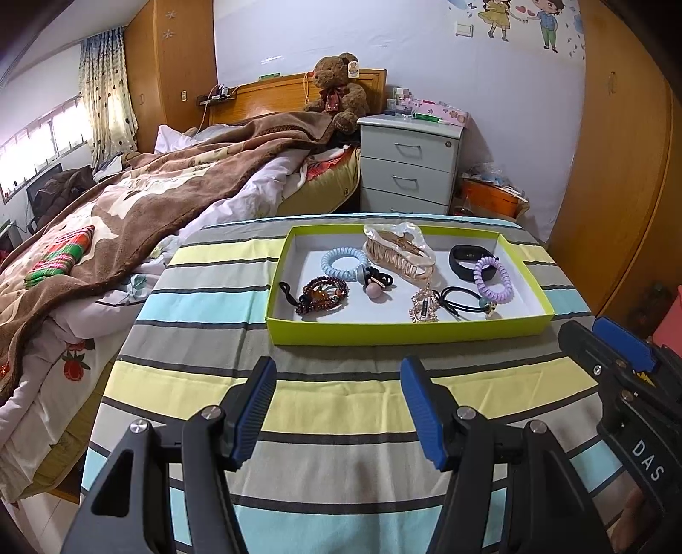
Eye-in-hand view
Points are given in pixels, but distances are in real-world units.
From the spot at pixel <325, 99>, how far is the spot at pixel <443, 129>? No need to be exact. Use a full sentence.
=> The real-world distance between the spot at pixel <325, 99> and the spot at pixel <443, 129> is approximately 586 mm.
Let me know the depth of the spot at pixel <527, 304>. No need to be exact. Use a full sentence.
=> The depth of the spot at pixel <527, 304> is 243 mm.
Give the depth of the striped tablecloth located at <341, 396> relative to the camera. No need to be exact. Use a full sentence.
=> The striped tablecloth located at <341, 396> sits 187 mm from the camera.
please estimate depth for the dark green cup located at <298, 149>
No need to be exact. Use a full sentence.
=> I don't see any dark green cup in this image.
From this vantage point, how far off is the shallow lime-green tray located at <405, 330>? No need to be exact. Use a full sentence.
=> The range from the camera to the shallow lime-green tray located at <405, 330> is 201 mm.
